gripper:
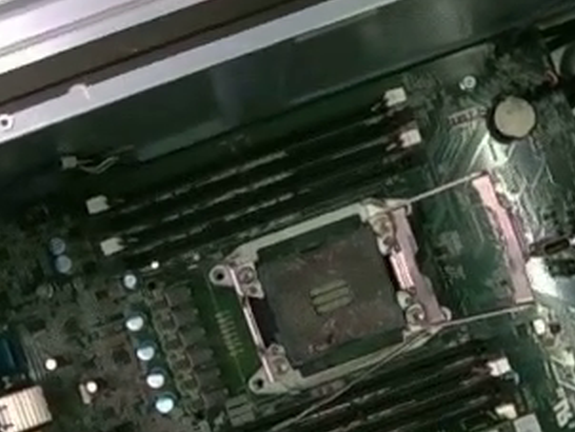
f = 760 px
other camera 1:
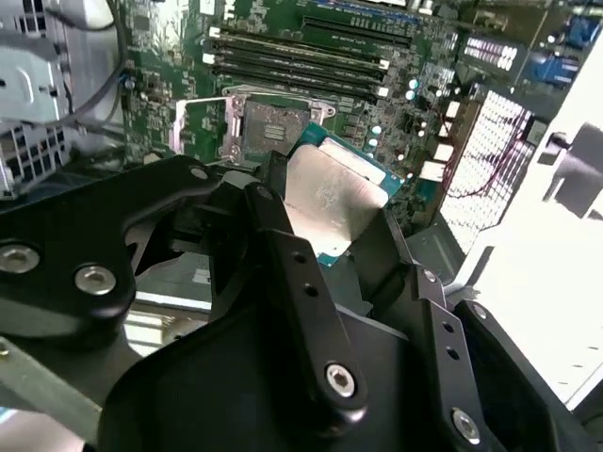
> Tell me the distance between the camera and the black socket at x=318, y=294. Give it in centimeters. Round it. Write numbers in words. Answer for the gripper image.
Thirty-six centimetres
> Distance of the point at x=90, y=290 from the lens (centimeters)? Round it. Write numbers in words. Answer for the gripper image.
Thirty-six centimetres
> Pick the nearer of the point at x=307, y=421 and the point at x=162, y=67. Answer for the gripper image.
The point at x=162, y=67
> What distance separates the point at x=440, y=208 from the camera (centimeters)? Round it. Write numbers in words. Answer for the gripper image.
Thirty-seven centimetres
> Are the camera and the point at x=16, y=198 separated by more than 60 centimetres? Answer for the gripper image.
No
